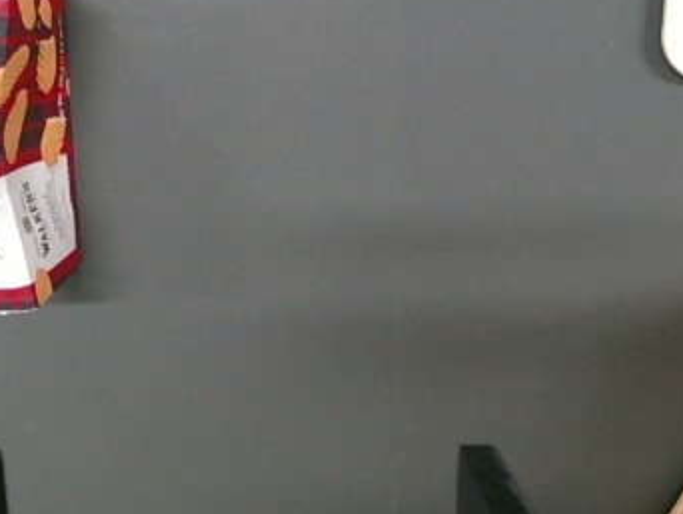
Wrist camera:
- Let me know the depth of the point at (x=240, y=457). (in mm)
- 650 mm
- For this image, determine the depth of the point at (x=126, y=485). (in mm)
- 651 mm
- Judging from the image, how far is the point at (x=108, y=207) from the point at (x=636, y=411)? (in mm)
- 456 mm
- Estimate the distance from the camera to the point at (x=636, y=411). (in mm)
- 661 mm
